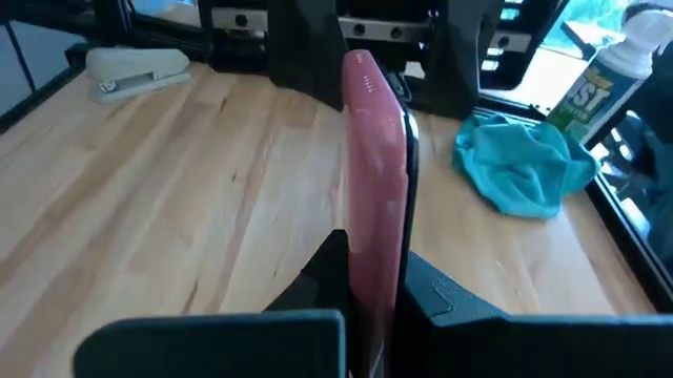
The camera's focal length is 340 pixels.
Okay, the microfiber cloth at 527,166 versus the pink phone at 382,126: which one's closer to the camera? The nearer one is the pink phone.
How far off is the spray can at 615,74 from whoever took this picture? 41.6 centimetres, roughly.
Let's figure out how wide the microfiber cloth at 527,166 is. About 16.0 centimetres, judging by the image.
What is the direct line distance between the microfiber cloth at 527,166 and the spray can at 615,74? Approximately 14.9 centimetres.
